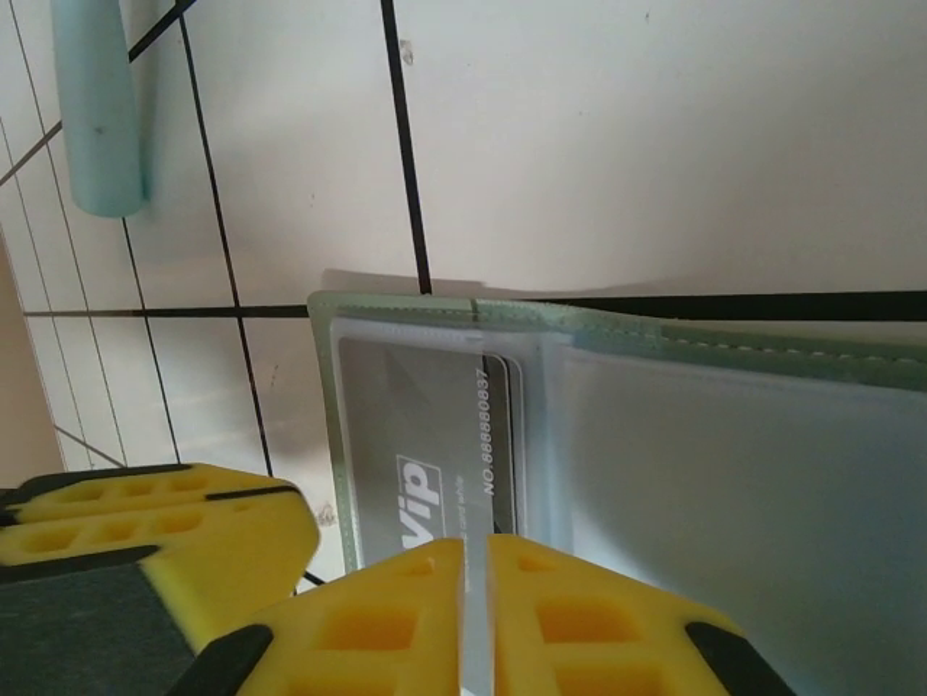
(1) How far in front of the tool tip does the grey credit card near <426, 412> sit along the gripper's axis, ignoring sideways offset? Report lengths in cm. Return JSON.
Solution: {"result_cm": 4.1}
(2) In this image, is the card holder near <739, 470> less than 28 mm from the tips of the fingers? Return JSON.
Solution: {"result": false}
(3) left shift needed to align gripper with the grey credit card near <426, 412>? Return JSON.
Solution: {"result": true}
